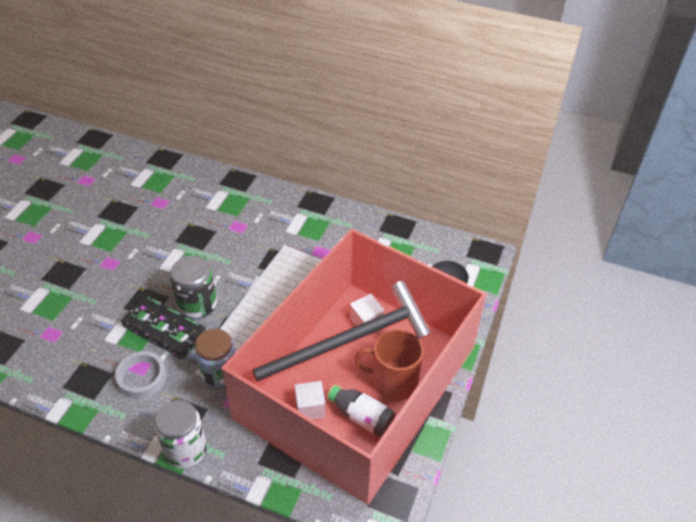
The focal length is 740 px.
**Estimate the true distance between the block located at (310, 399) and pixel (632, 520). Answer in a sentence.**
The distance separating the block located at (310, 399) and pixel (632, 520) is roughly 1.22 metres.

**Using depth, how far is the jar located at (194, 287) from pixel (552, 512)? Tell me briefly.**
Straight-line distance, the jar located at (194, 287) to pixel (552, 512): 1.26 metres.

**Does the camera see pixel (193, 437) from a shorter distance than the jar located at (194, 287)? Answer yes or no.**
yes

**What's the distance from my viewpoint to pixel (476, 420)? Answer in a sentence.**
From the lens, pixel (476, 420) is about 2.26 metres away.

**Is distance camera to the block located at (310, 399) smaller than 0.7 metres? Answer yes or no.**
no

